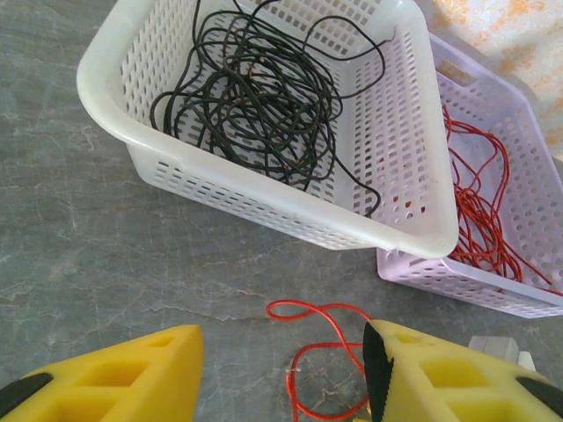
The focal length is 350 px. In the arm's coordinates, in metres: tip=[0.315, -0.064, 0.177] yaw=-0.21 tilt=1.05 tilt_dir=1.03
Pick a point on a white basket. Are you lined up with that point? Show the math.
White basket: pixel (390, 127)
Where the gripper would land if lowered straight down: (158, 375)
Error right in the picture ≈ 0.176 m
Error up in the picture ≈ 0.228 m
Picture right, in the arm's axes = (cos(yaw), sin(yaw)) = (cos(-0.21), sin(-0.21)) = (0.978, -0.208)
Picture up, in the arm's axes = (-sin(yaw), cos(yaw)) = (0.208, 0.978)
Move = error right · picture right + error up · picture up = 0.176 · (0.978, -0.208) + 0.228 · (0.208, 0.978) = (0.220, 0.186) m
Target = tip + move = (0.315, -0.064) + (0.220, 0.186) = (0.535, 0.122) m
Distance to move = √(0.220² + 0.186²) = 0.288 m
Lined up (within 0.02 m)? 0.288 ≥ 0.02, so no
